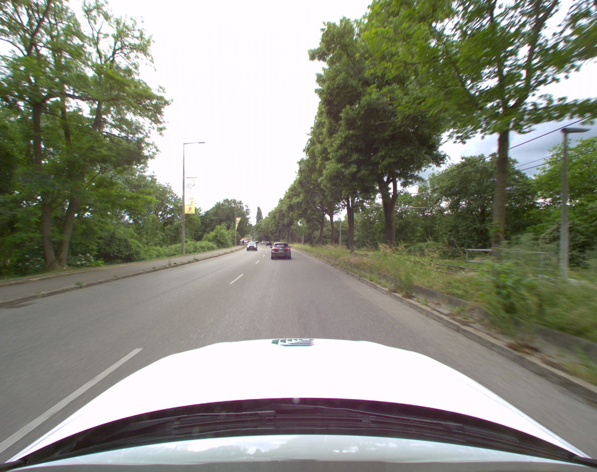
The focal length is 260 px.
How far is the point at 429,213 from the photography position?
1641 inches

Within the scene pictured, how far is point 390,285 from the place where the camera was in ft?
24.7

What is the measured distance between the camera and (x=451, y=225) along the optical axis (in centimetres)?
2977

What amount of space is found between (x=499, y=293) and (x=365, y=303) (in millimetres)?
2905

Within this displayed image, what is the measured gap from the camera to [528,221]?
2432 centimetres

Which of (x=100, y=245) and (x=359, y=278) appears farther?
(x=100, y=245)

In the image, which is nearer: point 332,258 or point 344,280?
point 344,280

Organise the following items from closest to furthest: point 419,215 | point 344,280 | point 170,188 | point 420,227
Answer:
1. point 344,280
2. point 420,227
3. point 419,215
4. point 170,188

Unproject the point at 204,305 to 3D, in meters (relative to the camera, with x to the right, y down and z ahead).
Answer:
(-2.31, 1.68, 6.22)

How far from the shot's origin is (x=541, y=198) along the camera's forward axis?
26639mm

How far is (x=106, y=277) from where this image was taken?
34.1 ft

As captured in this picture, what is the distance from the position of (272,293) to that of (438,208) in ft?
118

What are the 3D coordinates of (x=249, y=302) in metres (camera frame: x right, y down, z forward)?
(-1.32, 1.73, 6.80)

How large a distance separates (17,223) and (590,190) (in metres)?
35.3

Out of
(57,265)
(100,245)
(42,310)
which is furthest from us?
(100,245)

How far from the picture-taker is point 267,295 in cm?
741

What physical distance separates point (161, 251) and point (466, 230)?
30999 mm

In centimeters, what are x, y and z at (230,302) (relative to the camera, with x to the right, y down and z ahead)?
(-177, 168, 661)

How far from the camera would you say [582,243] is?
60.9 ft

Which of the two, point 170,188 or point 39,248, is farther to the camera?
point 170,188

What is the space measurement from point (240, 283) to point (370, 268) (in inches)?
207

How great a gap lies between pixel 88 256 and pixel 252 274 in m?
8.69

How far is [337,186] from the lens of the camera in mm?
11060
